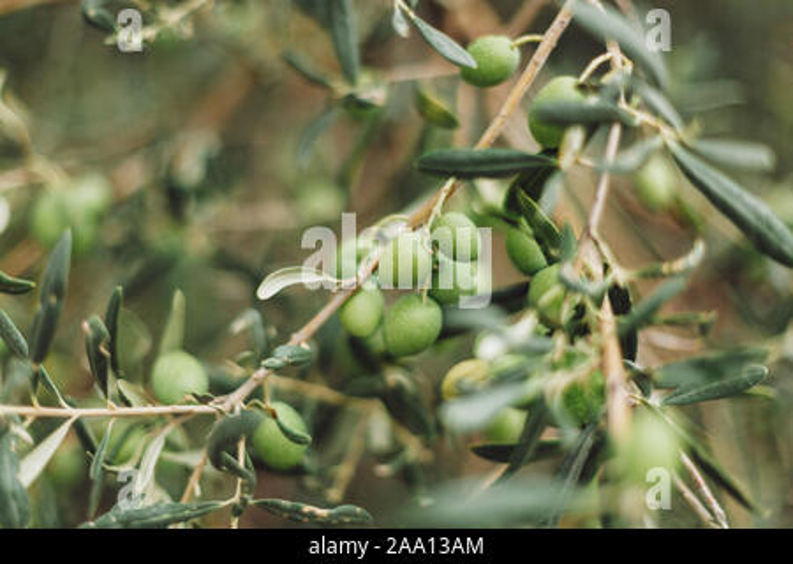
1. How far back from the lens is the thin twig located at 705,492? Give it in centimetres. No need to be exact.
32 cm
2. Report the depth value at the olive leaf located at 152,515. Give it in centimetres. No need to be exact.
33 cm
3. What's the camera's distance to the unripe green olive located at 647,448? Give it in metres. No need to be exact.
0.27 m
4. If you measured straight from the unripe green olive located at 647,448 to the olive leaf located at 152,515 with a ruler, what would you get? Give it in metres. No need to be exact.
0.16 m
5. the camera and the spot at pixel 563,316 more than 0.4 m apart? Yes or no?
no
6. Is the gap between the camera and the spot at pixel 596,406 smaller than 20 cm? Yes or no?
no
